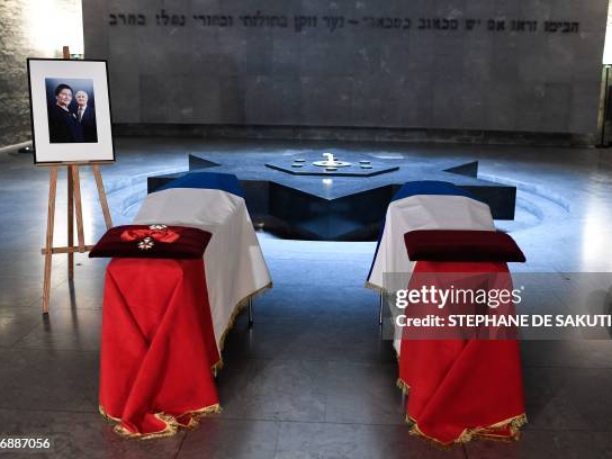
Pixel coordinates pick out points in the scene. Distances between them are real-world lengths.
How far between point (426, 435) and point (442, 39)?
10.6m

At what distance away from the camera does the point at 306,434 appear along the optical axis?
277 centimetres

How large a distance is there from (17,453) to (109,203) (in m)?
5.21

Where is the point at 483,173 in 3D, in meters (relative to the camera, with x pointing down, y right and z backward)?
(-0.76, 2.43, -9.49)

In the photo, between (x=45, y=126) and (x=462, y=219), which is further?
(x=45, y=126)

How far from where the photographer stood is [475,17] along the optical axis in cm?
1215

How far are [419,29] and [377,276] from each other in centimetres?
937

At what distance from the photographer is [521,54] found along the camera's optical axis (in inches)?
483

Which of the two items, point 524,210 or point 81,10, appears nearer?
point 524,210

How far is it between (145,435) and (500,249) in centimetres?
159

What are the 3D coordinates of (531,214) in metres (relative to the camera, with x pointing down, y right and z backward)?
(-0.17, 2.58, -7.91)

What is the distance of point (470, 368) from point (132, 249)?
1436 mm

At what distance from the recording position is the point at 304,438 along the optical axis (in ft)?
9.00

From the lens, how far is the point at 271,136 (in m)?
13.1

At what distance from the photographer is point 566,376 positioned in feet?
10.9

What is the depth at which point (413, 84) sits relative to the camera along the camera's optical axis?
12431 mm

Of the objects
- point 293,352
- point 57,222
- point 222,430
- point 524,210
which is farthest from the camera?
point 524,210

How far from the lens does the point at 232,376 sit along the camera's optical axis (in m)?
3.28

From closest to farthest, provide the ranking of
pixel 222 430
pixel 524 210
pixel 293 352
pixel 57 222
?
pixel 222 430 → pixel 293 352 → pixel 57 222 → pixel 524 210

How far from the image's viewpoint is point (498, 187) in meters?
6.62

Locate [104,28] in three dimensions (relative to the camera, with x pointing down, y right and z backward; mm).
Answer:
(-3636, -3655, -12658)

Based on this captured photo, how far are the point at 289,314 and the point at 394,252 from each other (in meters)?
0.90
